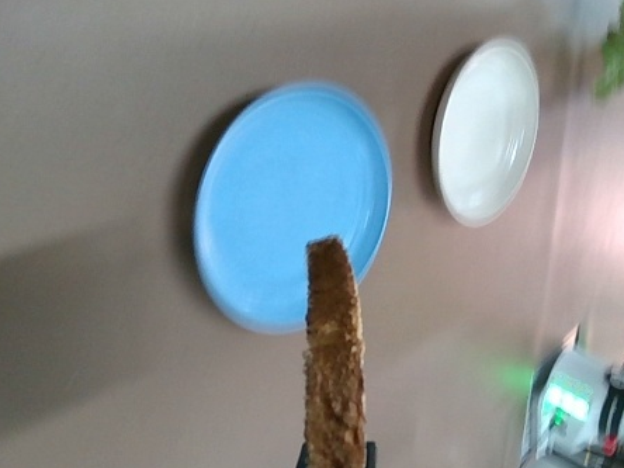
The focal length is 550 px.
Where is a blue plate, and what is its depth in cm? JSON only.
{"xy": [300, 169], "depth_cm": 45.6}
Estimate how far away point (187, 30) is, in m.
0.360
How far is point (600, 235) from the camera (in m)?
1.072
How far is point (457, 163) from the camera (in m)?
0.626
